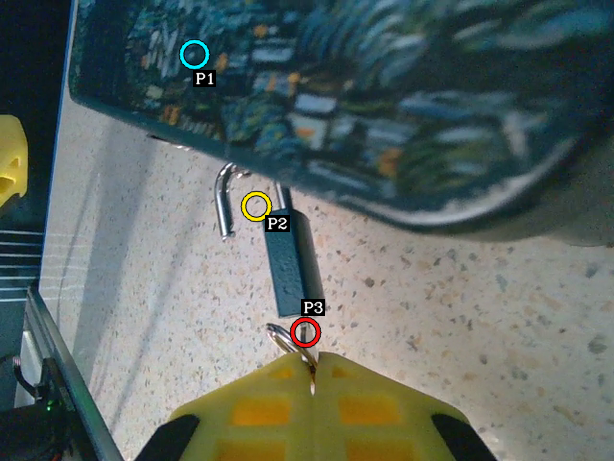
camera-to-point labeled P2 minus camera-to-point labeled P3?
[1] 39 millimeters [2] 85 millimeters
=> [2] 85 millimeters
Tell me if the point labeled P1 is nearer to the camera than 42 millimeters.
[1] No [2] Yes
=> [1] No
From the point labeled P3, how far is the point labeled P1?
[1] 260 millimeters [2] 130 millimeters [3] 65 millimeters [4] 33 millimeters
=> [3] 65 millimeters
